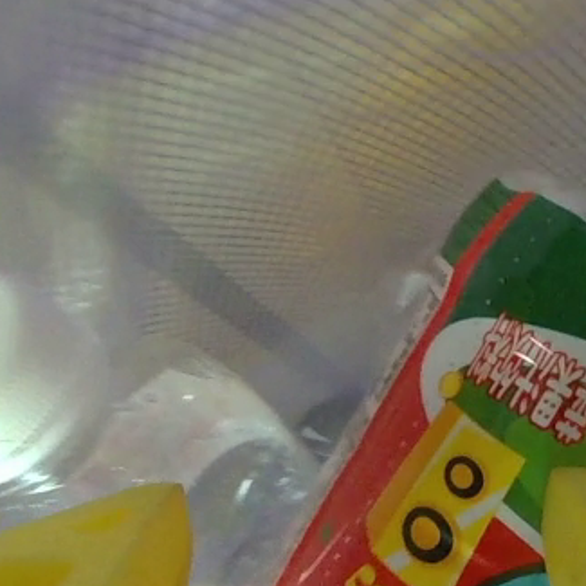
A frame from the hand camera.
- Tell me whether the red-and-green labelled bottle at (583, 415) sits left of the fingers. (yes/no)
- No
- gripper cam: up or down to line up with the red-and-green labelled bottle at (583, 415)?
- Up
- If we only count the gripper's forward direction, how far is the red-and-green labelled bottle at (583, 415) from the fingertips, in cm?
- 0.5 cm
